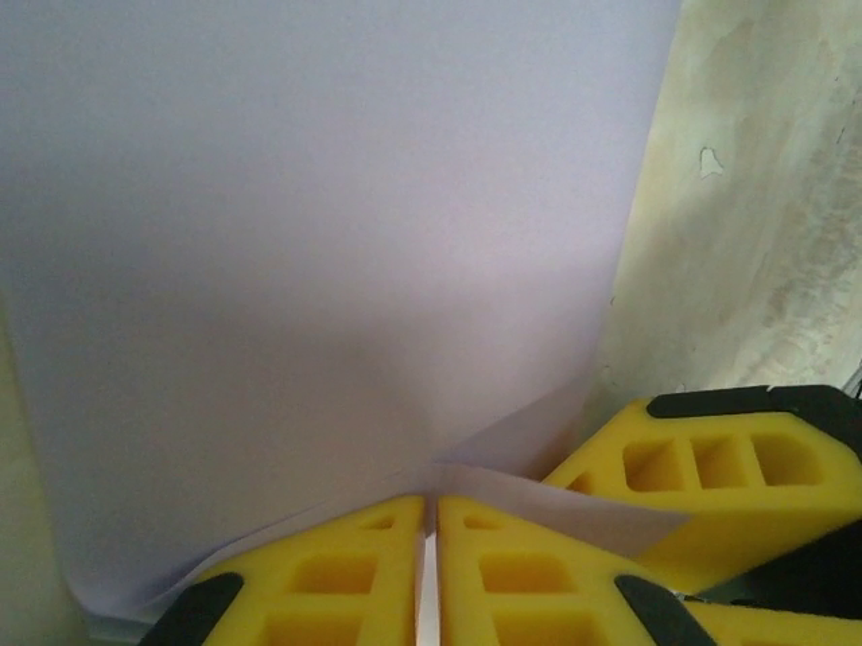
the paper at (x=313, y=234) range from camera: 6 cm
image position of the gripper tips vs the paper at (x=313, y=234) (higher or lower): lower
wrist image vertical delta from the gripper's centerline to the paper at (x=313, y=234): up by 5 cm
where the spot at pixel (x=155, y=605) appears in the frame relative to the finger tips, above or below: below
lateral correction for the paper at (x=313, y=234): left
